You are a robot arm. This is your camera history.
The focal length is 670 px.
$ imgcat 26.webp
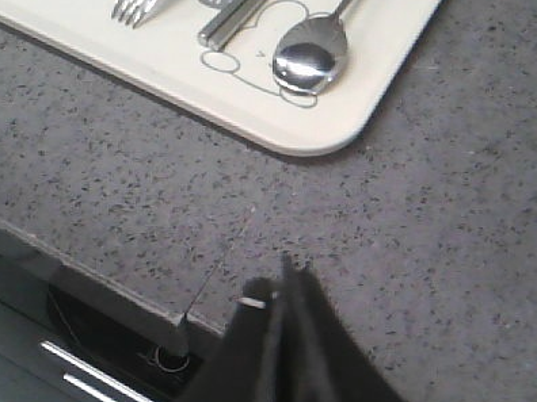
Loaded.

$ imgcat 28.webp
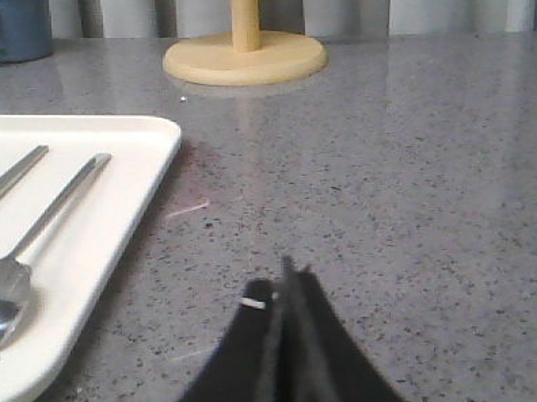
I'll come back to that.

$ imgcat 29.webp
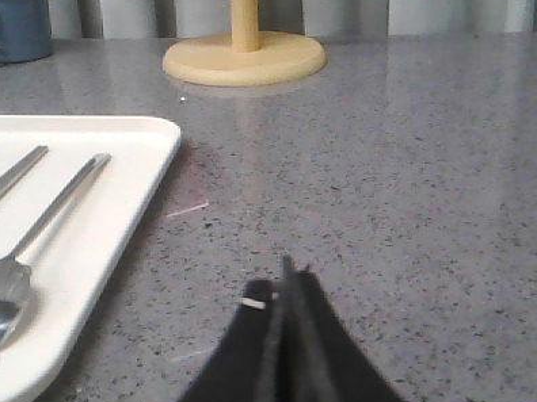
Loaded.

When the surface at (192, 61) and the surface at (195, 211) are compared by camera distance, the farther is the surface at (192, 61).
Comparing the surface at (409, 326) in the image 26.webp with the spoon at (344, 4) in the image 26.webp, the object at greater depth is the spoon at (344, 4) in the image 26.webp.
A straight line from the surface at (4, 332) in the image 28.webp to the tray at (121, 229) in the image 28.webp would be 2.8 inches long.
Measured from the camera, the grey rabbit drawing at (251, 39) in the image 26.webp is 14.1 inches away.
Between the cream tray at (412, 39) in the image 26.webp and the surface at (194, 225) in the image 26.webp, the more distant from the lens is the cream tray at (412, 39) in the image 26.webp.
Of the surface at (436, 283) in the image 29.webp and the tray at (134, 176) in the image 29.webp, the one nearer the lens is the surface at (436, 283) in the image 29.webp.
